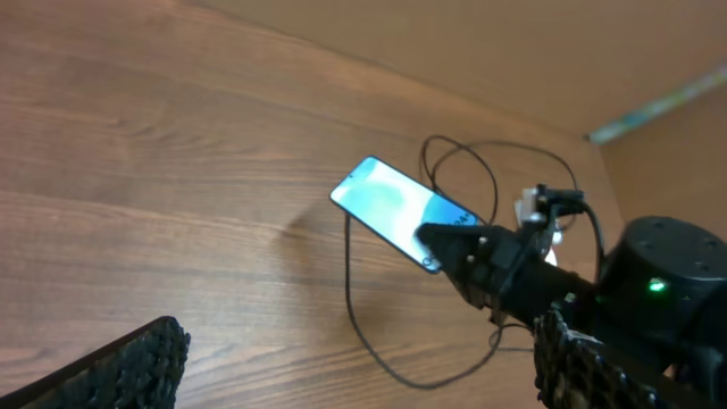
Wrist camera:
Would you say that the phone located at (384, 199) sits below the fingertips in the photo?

no

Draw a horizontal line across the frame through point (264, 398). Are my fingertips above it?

yes

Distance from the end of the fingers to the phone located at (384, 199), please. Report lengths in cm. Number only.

31.7

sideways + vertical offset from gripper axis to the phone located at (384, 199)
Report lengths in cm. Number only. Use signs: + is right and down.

2.2, 10.2

